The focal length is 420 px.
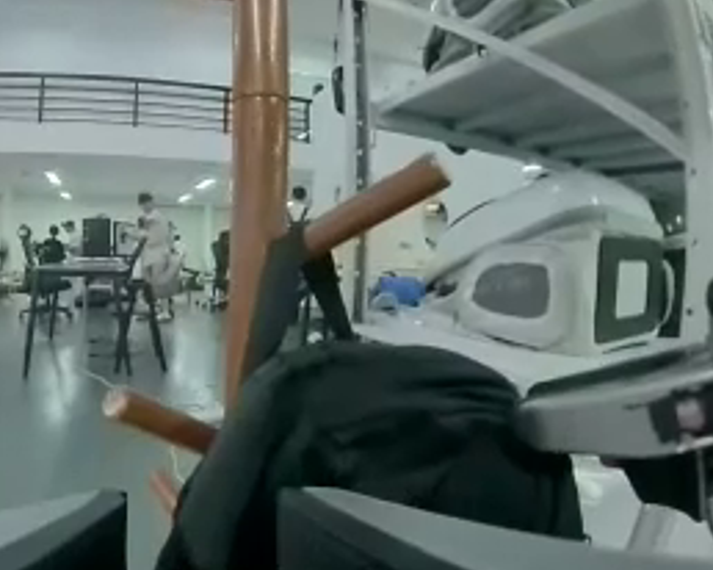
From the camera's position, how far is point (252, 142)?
21.2 cm

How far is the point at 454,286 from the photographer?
2.283 ft

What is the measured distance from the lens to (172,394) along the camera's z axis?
2230 millimetres

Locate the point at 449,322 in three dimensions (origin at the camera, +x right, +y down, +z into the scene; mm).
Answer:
(147, 58, 689)

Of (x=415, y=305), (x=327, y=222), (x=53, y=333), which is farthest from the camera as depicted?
(x=53, y=333)

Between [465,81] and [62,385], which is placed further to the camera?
[62,385]

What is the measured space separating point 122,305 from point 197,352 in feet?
2.55

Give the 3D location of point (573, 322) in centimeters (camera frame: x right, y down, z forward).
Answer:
(27.7, 4.5, 54.3)

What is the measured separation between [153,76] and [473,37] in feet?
19.57

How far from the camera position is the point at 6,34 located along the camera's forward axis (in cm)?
372.0

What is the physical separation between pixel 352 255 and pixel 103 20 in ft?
20.32

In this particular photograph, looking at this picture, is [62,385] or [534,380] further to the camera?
[62,385]

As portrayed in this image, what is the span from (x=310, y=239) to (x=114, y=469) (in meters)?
1.66

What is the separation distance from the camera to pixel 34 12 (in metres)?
3.90

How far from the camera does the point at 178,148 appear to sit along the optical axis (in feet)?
17.28

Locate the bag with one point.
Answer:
(402, 419)

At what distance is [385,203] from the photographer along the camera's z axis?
0.18 metres

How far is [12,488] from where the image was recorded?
3.492ft
